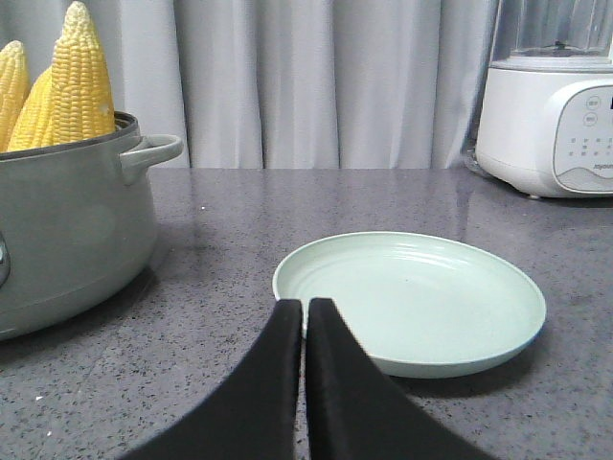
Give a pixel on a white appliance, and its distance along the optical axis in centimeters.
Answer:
[551,116], 57.8 centimeters

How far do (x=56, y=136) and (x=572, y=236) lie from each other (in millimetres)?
515

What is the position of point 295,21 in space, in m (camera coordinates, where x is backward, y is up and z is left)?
(-0.734, 0.299, 0.018)

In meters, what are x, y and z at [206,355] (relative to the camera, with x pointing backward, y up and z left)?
(-0.324, -0.094, 0.068)

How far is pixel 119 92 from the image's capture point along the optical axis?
30.21 inches

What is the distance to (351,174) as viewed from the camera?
0.768 meters

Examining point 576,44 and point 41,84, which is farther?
point 576,44

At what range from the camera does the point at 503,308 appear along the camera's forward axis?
352mm

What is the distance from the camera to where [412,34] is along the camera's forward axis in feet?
2.393

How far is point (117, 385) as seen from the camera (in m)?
0.296

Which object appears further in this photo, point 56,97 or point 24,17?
point 24,17

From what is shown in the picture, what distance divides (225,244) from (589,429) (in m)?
0.349

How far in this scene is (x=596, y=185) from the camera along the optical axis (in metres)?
0.595

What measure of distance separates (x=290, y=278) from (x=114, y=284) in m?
0.135

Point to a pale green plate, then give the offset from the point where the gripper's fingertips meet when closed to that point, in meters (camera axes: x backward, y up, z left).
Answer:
[420, 297], offset (-0.262, -0.035, -0.091)

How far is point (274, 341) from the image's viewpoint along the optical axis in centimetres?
9.3

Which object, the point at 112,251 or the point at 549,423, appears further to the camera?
the point at 112,251

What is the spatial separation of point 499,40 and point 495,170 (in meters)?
0.215

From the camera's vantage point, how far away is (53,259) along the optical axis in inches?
12.28
